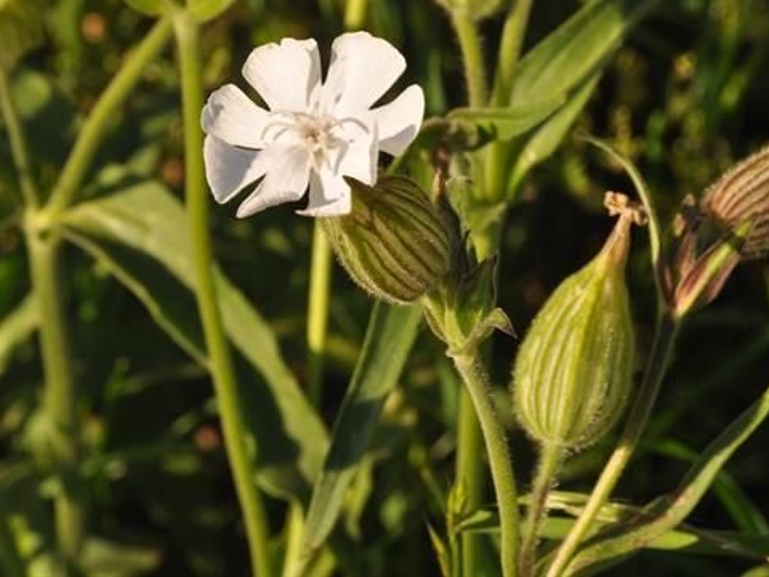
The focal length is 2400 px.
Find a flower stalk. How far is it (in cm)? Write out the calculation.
Location: (58, 387)
Edges: (32, 213), (74, 563)
Size in the image = sqrt((74 - 32)^2 + (563 - 213)^2) = 353 px
Real size: about 4.8 cm
Distance from the camera = focal length * real size / size in the image = 2400 * 4.8 / 353 = 32.6 cm
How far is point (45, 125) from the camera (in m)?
0.347
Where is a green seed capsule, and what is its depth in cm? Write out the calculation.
Location: (579, 353)
Edges: (551, 444), (622, 215)
Size in the image = sqrt((622 - 551)^2 + (444 - 215)^2) = 240 px
Real size: about 2.6 cm
Distance from the camera = focal length * real size / size in the image = 2400 * 2.6 / 240 = 26.0 cm
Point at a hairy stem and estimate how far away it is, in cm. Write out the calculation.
Location: (106, 116)
Edges: (48, 213), (165, 16)
Size in the image = sqrt((165 - 48)^2 + (213 - 16)^2) = 229 px
Real size: about 3.0 cm
Distance from the camera = focal length * real size / size in the image = 2400 * 3.0 / 229 = 31.4 cm
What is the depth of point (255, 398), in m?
0.317
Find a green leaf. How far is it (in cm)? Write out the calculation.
Location: (167, 297)
Edges: (106, 197), (318, 470)
Size in the image = sqrt((318 - 106)^2 + (470 - 197)^2) = 346 px
Real size: about 4.6 cm
Distance from the camera = focal length * real size / size in the image = 2400 * 4.6 / 346 = 31.9 cm
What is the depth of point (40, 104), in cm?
35.0
